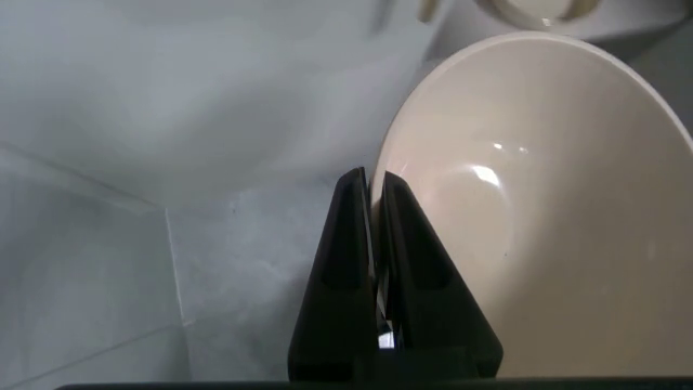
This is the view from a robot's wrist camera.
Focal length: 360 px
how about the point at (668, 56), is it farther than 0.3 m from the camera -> yes
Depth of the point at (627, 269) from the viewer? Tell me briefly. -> The depth is 0.169 m.
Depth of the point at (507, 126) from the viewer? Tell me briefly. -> Somewhere near 0.179 m.
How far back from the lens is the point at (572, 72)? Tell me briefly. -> It's about 0.154 m away.
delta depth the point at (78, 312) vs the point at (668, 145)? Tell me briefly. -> Approximately 0.263 m.
